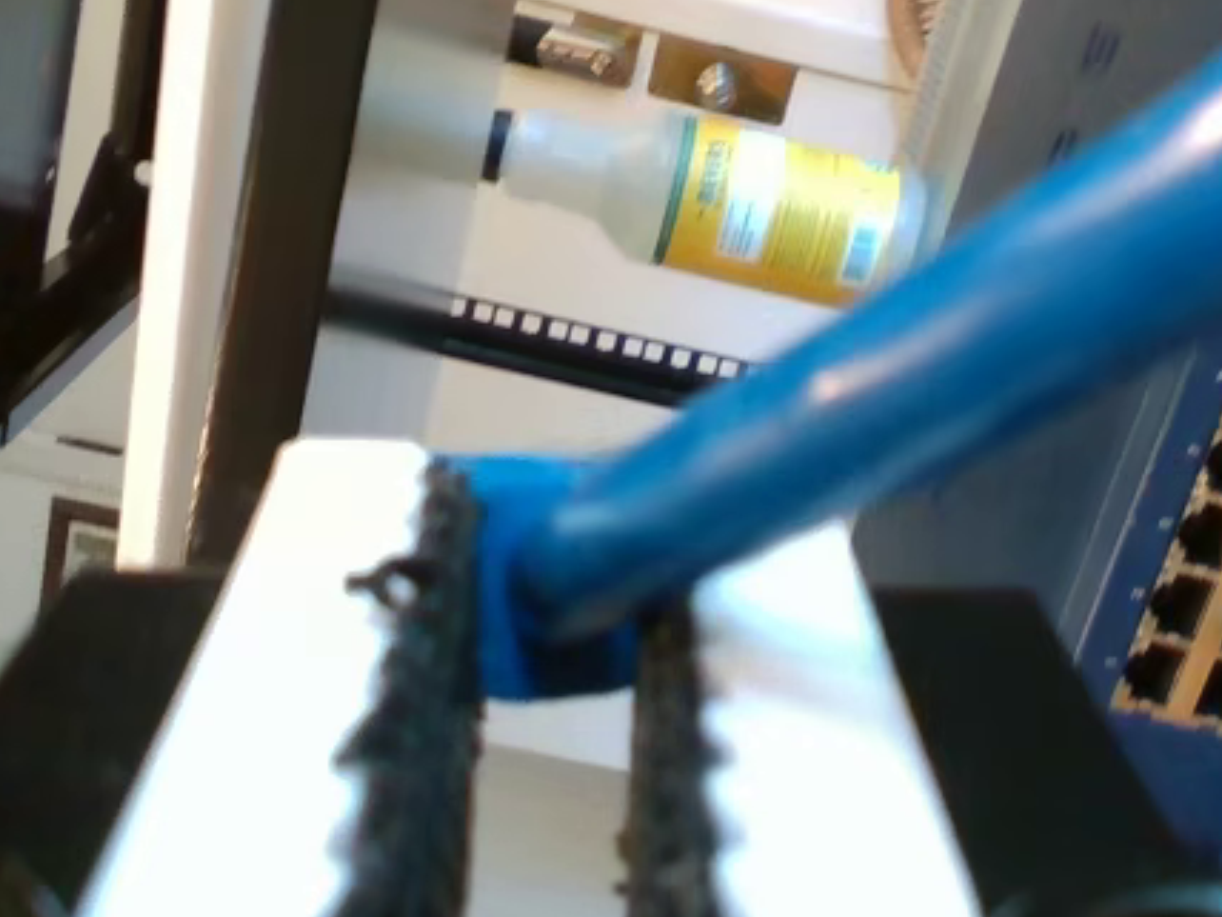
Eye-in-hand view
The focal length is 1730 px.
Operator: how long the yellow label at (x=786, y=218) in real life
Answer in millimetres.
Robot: 96 mm.
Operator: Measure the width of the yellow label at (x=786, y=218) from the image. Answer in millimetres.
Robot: 64 mm.
